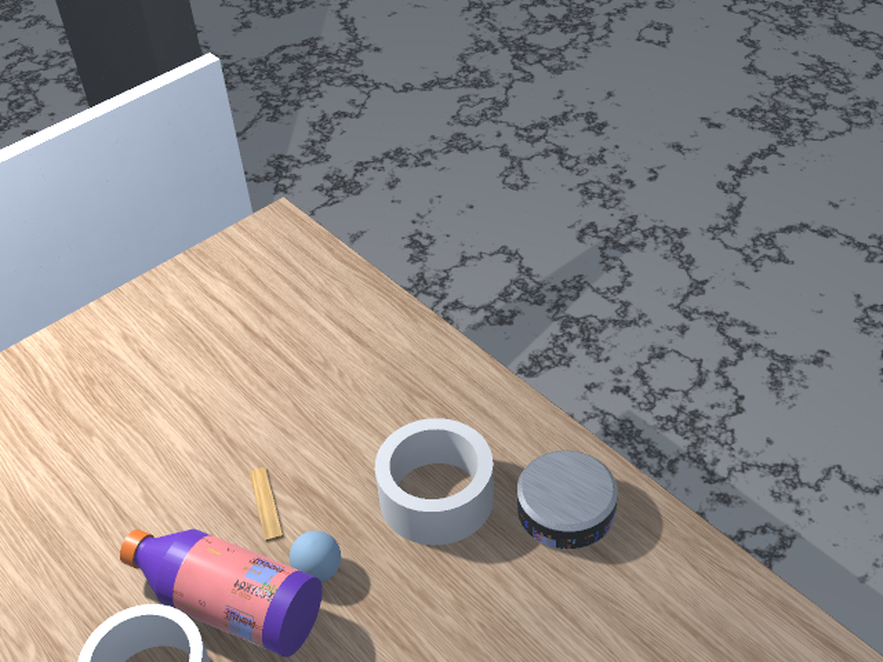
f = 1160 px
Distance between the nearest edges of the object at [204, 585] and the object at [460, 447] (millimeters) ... 90
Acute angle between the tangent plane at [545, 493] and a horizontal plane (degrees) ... 0
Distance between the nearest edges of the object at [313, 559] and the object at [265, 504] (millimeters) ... 31
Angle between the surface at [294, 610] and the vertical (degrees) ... 1
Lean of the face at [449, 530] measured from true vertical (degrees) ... 0
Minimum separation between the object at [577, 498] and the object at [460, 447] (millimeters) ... 21
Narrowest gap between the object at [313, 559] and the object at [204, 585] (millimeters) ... 6
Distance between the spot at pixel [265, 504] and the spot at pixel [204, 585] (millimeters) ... 134
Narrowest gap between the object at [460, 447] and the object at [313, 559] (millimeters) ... 52
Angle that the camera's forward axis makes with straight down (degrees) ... 45
